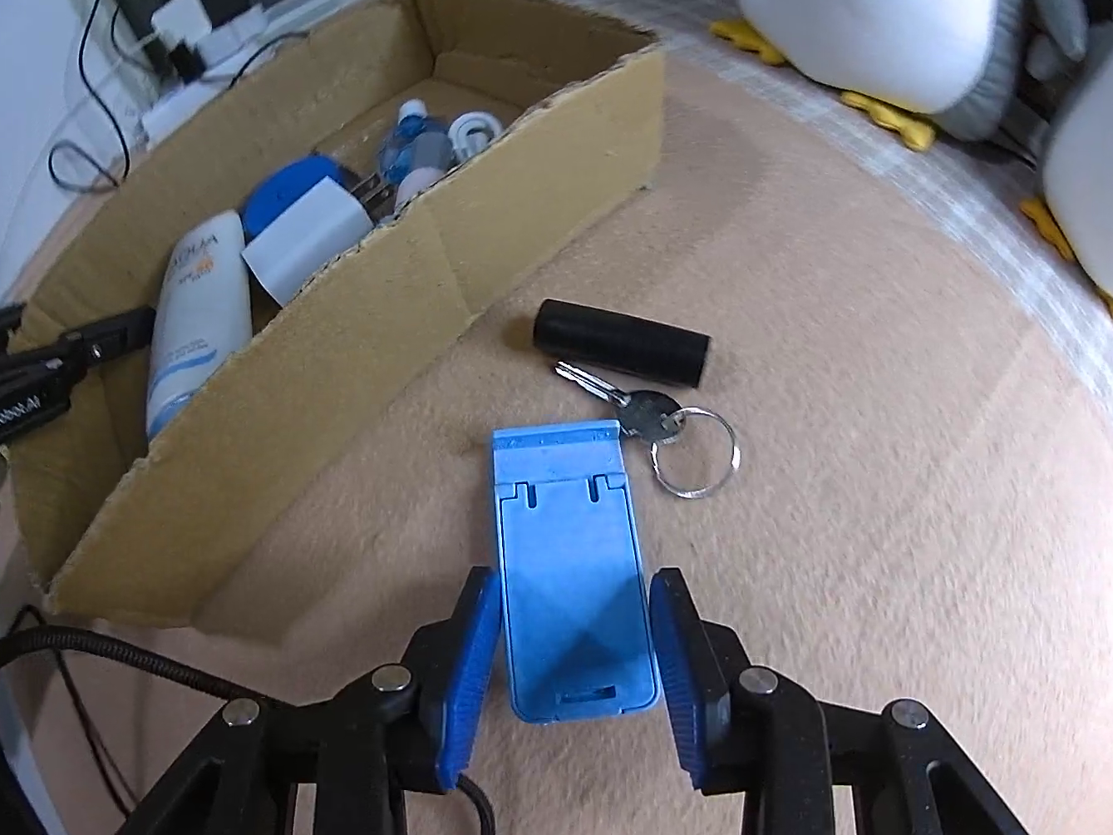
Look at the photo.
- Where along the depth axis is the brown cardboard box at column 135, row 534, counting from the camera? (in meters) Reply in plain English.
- The z-distance from the camera to the brown cardboard box at column 135, row 534 is 0.093m.
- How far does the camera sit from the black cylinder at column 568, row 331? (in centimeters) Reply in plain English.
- The range from the camera to the black cylinder at column 568, row 331 is 14.7cm.
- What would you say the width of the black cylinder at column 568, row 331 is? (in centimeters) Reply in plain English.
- In reality, the black cylinder at column 568, row 331 is 1.7cm wide.
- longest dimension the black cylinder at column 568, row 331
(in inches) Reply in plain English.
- Measured end to end, the black cylinder at column 568, row 331 is approximately 2.0in.
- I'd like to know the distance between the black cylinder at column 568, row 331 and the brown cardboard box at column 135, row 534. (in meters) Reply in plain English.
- Measured in 3D, the distance from the black cylinder at column 568, row 331 to the brown cardboard box at column 135, row 534 is 0.133m.
